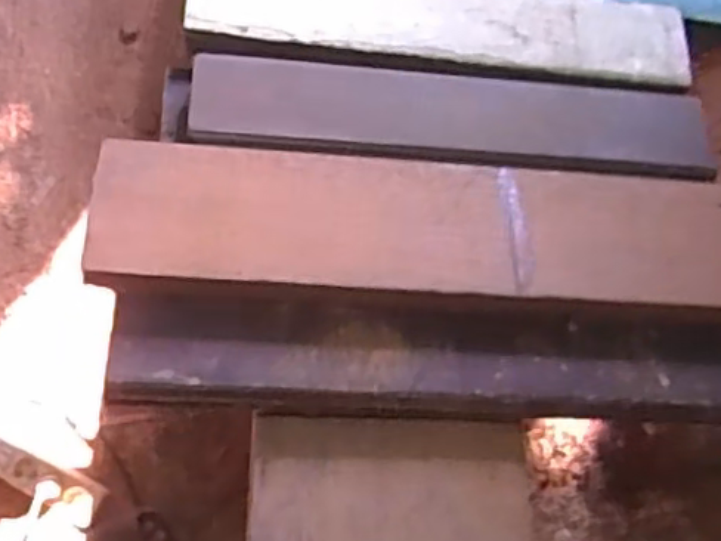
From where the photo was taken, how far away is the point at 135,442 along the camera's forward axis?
1292 millimetres

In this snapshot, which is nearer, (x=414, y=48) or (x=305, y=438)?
(x=305, y=438)

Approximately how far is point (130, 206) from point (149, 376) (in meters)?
0.119

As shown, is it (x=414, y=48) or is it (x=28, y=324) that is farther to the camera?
(x=28, y=324)

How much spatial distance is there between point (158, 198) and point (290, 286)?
113mm

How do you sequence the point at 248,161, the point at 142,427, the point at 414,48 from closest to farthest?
the point at 248,161 < the point at 414,48 < the point at 142,427

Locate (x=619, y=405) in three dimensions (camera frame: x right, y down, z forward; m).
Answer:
(0.189, 0.098, 0.628)

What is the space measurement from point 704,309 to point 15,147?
46.92 inches

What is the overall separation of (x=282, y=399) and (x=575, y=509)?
663 millimetres

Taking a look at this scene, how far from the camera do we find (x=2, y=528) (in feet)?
3.949

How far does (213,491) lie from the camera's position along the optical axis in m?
1.279

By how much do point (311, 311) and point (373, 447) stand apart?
11.0 cm

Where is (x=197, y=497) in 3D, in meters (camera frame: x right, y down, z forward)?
(-0.243, 0.338, 1.269)

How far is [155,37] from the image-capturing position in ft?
5.208

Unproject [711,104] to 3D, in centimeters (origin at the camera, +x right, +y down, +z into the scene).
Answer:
(48.0, -22.7, 118.3)

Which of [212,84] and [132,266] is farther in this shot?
[212,84]

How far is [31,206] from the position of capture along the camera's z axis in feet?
4.662

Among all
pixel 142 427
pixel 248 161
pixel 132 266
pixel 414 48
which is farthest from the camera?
pixel 142 427

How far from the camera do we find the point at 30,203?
142.2 centimetres

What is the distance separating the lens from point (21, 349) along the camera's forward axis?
133.4 centimetres

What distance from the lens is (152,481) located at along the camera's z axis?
49.90 inches

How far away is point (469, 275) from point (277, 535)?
0.225m

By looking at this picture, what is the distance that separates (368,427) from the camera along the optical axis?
63.4 centimetres
